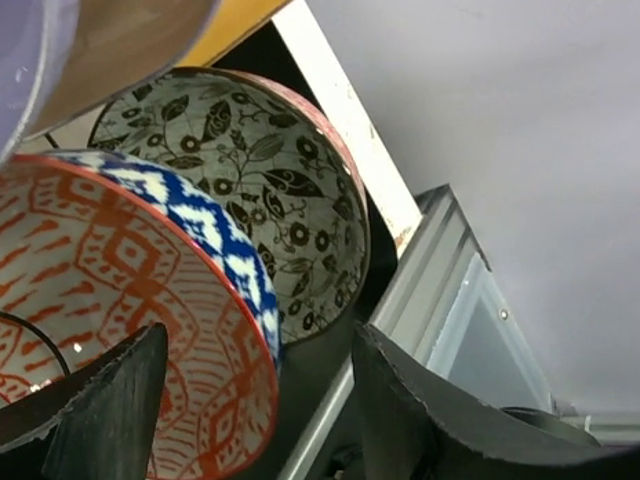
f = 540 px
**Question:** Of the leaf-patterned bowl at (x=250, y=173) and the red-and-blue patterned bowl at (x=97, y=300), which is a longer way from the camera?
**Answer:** the leaf-patterned bowl

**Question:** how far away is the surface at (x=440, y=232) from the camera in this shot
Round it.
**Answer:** approximately 48 centimetres

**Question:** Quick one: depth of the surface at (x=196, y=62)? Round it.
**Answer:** approximately 21 centimetres

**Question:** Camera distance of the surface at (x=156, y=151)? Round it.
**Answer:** approximately 22 centimetres

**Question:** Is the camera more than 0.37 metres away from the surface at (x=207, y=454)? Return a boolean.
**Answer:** false

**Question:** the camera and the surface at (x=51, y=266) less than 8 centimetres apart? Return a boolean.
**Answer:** false

